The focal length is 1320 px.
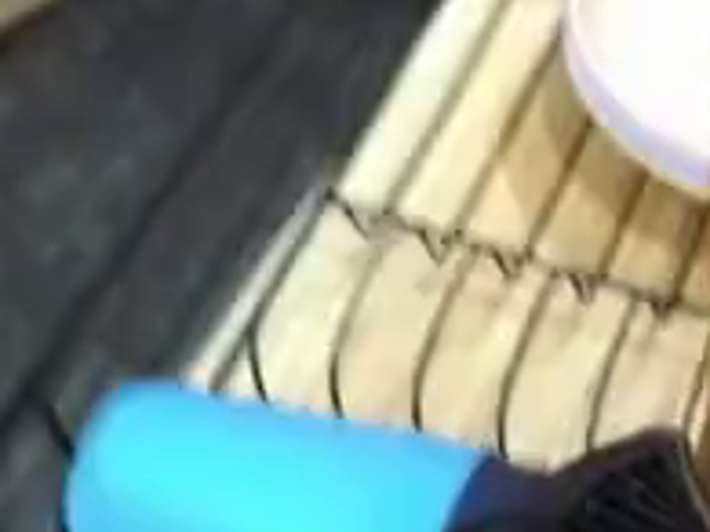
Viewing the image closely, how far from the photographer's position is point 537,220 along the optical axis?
0.496 m

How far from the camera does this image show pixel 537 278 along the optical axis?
0.478 m

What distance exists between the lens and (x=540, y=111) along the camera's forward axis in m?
0.532

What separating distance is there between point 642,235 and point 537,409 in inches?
3.40

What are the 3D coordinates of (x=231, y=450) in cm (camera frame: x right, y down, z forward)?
(-3.2, 4.8, 34.3)

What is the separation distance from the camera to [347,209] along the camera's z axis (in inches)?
19.59

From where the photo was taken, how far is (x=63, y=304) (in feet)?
4.730

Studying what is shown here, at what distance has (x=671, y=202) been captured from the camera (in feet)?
1.624

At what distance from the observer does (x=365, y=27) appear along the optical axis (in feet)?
5.629

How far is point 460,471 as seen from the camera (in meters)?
0.329

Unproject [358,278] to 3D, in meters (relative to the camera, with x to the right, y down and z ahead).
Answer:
(0.002, 0.005, 0.481)

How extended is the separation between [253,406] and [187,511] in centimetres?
3.5

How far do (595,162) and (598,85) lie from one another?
0.172ft

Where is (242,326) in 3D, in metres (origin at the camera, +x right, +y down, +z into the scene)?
(-0.039, 0.022, 0.469)

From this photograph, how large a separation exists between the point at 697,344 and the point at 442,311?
90mm

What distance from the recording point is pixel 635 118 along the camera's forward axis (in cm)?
45.3

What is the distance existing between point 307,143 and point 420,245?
1.115 m
